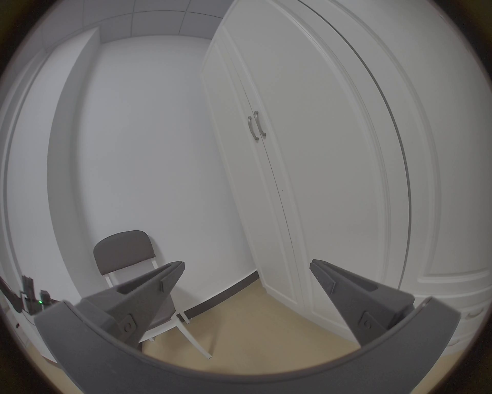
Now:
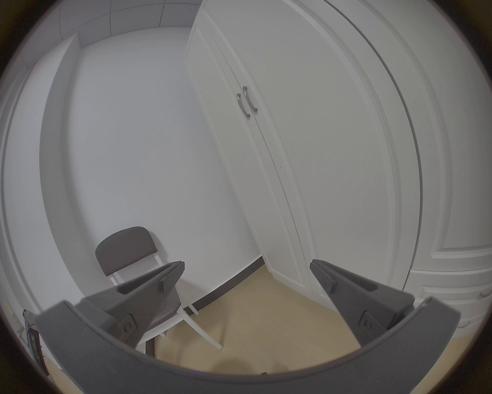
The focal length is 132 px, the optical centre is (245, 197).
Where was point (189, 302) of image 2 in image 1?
[182, 309]
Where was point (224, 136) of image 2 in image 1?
[231, 153]
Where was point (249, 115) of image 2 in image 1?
[258, 138]
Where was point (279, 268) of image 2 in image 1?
[273, 284]
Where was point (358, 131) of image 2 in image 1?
[356, 166]
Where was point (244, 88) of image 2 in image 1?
[256, 112]
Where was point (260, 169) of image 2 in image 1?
[263, 189]
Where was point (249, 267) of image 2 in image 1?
[243, 280]
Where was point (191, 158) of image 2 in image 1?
[197, 170]
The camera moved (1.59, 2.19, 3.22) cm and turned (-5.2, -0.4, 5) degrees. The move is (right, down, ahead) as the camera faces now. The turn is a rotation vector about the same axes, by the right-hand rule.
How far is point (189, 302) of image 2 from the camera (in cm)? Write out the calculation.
Same point in image 1: (182, 309)
Lens distortion: too large to triangulate
Estimated depth ≈ 76.8 cm
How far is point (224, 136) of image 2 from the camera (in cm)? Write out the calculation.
Same point in image 1: (231, 153)
Lens distortion: small
Corrected for the turn = (231, 153) rotated by (5.2, 0.4, -5) degrees = (227, 141)
Shift in y = 141 − 136 = 5 px, too small to triangulate
Estimated depth ≈ 64.3 cm
